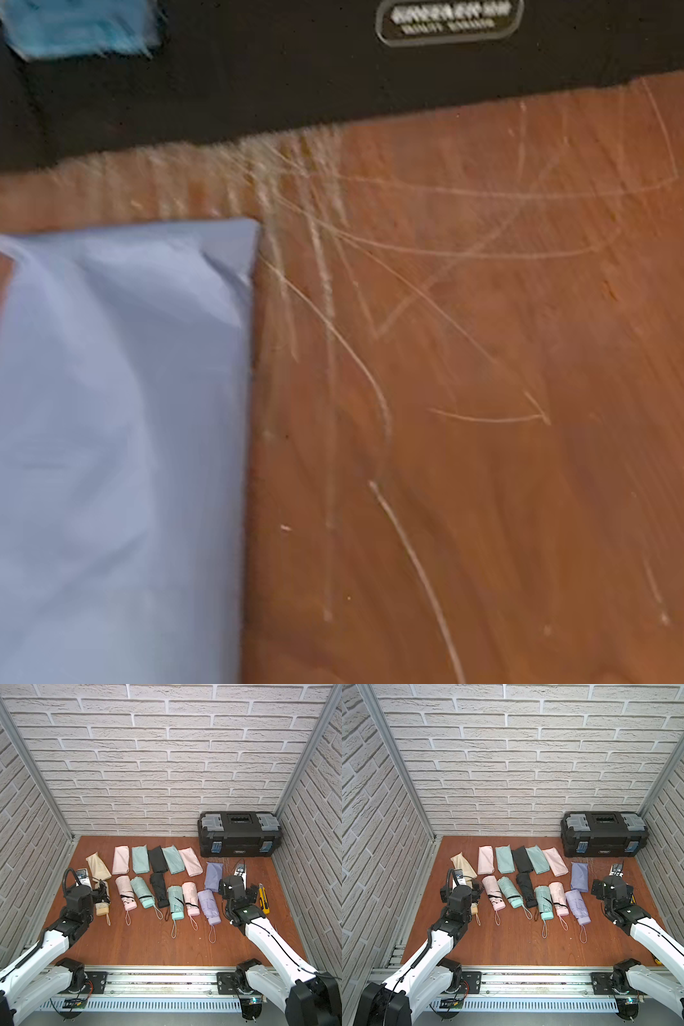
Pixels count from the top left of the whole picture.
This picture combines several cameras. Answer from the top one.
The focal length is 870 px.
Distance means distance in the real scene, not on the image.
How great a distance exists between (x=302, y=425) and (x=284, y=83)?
0.417 ft

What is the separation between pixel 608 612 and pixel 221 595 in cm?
12.0

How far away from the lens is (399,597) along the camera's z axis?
0.278 metres

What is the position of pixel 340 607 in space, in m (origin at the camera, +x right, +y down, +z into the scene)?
(0.002, 0.077, 0.277)

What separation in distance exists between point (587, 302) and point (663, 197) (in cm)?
6.9

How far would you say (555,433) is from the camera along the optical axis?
307 millimetres

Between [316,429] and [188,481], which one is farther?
[316,429]

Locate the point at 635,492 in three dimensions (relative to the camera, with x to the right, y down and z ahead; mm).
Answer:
(105, 50, 294)

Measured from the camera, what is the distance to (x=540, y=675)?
26.3cm

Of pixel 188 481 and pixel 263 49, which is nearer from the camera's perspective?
pixel 188 481

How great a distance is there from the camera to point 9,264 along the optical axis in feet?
1.142

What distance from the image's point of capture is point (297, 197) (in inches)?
14.31

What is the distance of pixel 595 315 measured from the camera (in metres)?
0.332

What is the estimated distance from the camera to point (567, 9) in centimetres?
34.8

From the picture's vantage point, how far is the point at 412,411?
1.024 feet

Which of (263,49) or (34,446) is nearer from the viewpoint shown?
(34,446)

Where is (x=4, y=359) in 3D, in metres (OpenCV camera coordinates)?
(-0.105, 0.005, 0.313)

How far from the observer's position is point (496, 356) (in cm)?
32.4

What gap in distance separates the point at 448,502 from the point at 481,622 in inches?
1.54

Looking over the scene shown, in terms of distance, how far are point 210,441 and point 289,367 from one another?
50 millimetres
